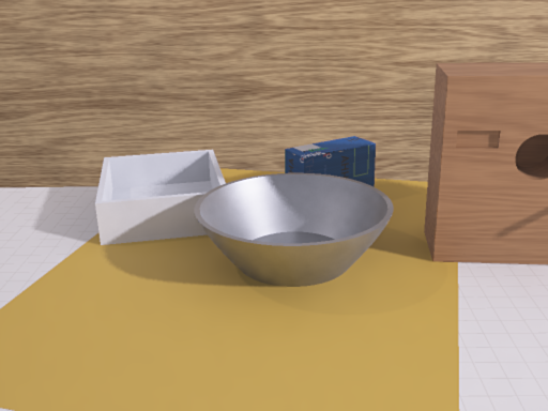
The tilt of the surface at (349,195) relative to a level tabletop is 60 deg.
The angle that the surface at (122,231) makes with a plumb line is 0 deg.
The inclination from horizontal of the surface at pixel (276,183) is 64 deg.
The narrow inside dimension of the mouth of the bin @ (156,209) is 98 millimeters.
